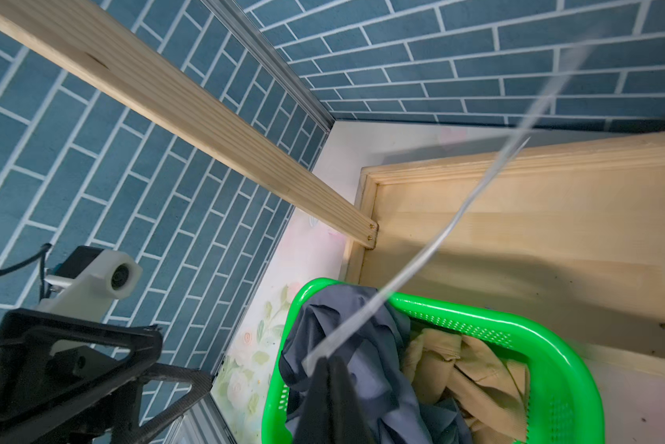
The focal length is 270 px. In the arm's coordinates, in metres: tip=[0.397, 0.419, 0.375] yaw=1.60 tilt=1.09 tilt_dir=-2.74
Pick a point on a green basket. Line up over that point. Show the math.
Green basket: at (566, 418)
Going straight down, the gripper lands at: (476, 375)
Offset right in the image ~ 0.075 m
Offset up in the image ~ -0.033 m
Image right, in the arm's axes = (cos(yaw), sin(yaw)) = (cos(1.60), sin(1.60)) = (-0.029, 1.000)
Image up, in the arm's axes = (-sin(yaw), cos(yaw)) = (-1.000, -0.029)
Move = offset right * image right + offset up * image up = 0.075 * (-0.029, 1.000) + (-0.033) * (-1.000, -0.029) = (0.031, 0.076) m
New position = tip + move = (0.397, 0.419) + (0.031, 0.076) = (0.428, 0.495) m
Length of the move = sqrt(0.031**2 + 0.076**2) = 0.082 m
Already lined up (within 0.02 m)? 0.082 >= 0.02, so no
